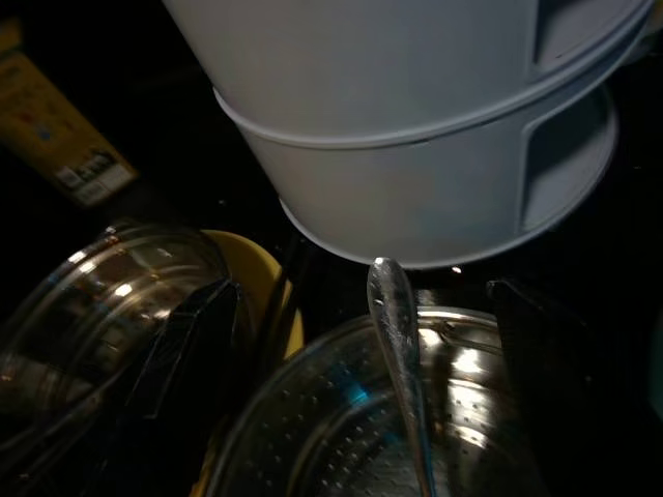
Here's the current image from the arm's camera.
Depth to the spoon near (399,353), please. (Unit: mm) -> 146
Given the surface at (24,146) and the surface at (427,319), return the one farther from the camera. -> surface at (24,146)
Depth to the surface at (476,429), please. (Unit: mm) -> 194
Find the distance between the surface at (548,196) and the camera. (Unit: mm) -> 228
distance from the surface at (433,55) to the spoon near (399,353) (mm)? -> 102
